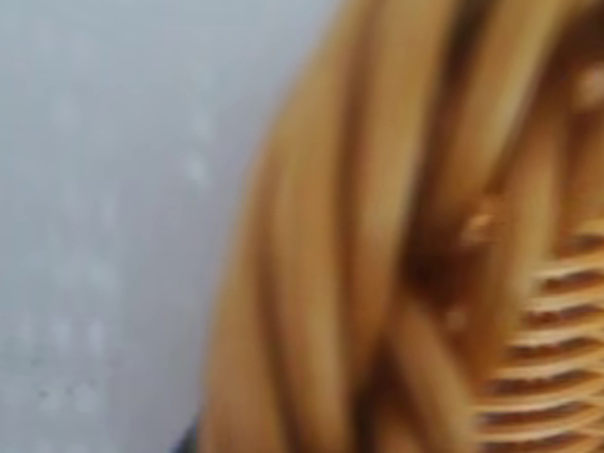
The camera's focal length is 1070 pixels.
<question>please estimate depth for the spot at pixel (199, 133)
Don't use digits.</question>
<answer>Sixteen centimetres.</answer>
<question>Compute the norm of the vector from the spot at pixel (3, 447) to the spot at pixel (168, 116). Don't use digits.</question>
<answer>Six centimetres.</answer>
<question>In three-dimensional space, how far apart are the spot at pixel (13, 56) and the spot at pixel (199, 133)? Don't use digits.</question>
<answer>Three centimetres.</answer>
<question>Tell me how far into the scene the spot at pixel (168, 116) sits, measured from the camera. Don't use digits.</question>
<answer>Sixteen centimetres.</answer>
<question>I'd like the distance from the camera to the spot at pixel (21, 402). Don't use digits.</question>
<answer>Seventeen centimetres.</answer>
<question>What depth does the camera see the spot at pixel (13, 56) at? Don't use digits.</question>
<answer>Fifteen centimetres.</answer>
